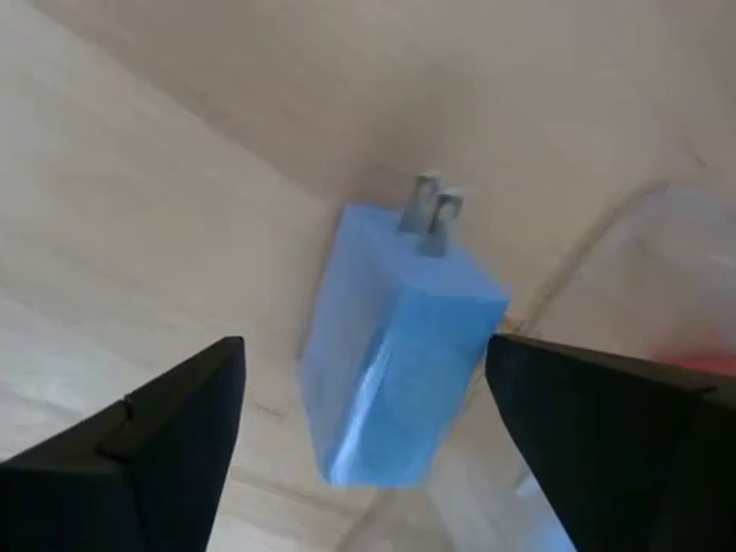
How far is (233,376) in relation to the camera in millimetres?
96

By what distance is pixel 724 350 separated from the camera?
8.24 inches

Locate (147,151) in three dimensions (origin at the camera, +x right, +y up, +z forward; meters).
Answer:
(-0.053, 0.030, 0.115)

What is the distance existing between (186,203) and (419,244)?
0.195 feet

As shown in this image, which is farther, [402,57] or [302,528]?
[302,528]

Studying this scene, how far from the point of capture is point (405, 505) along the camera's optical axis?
0.204 meters

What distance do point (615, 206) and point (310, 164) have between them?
0.098 m

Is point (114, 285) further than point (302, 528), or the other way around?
point (302, 528)

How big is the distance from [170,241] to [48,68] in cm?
4.7

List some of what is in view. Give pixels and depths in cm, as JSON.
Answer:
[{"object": "pale blue plug block", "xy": [397, 361], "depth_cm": 10.3}]

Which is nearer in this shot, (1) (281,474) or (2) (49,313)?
(2) (49,313)

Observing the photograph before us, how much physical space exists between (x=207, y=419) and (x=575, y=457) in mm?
59

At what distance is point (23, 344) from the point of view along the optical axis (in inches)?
5.06

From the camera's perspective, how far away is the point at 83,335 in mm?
132

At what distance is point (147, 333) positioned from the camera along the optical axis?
0.137 meters

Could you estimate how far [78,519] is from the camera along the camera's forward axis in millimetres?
47

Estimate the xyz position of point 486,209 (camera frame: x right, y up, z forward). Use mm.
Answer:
(34, 20, 149)

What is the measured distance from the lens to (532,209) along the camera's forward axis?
15.3 centimetres
